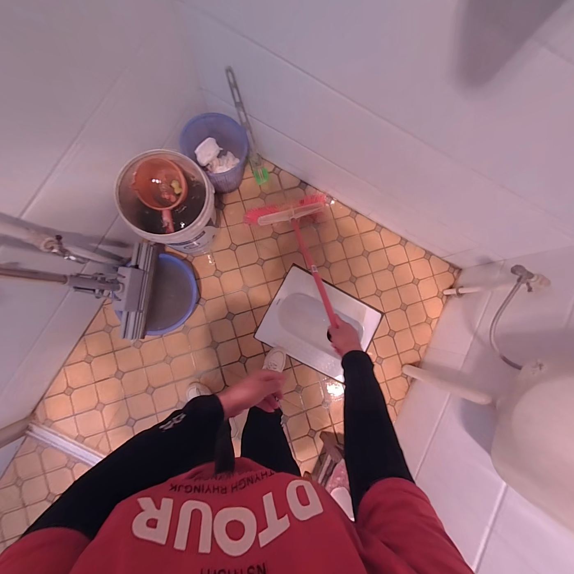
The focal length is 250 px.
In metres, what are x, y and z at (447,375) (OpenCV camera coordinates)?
(0.673, 0.370, 1.052)

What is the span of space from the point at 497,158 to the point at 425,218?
381 millimetres

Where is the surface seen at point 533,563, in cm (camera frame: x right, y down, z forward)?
(58.2, 65.2, 59.2)

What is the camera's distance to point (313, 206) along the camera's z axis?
1.199m

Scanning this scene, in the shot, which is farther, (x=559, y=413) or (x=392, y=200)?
(x=392, y=200)

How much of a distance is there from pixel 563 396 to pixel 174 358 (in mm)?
1316

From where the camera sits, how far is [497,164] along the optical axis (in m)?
0.827

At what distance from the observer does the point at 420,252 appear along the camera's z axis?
1347 mm

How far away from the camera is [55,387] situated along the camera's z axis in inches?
44.02

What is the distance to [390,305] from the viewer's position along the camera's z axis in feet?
4.299

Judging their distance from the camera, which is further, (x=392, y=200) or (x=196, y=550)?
(x=392, y=200)

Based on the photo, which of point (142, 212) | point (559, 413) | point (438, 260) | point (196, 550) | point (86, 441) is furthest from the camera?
point (438, 260)

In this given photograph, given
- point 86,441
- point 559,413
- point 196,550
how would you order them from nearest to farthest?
point 196,550 → point 559,413 → point 86,441

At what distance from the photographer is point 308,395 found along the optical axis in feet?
4.004

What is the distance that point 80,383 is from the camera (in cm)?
113.7

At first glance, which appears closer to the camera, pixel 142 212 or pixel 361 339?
pixel 142 212

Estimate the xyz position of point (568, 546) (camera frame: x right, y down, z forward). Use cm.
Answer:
(61.5, 56.7, 54.7)

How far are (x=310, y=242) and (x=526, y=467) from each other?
1.050 meters

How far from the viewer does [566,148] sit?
690 millimetres

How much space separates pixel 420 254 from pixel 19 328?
171.7 cm

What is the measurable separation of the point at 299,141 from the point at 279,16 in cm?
42.3

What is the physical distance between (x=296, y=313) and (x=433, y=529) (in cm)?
104.2

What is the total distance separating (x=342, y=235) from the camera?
1.309m
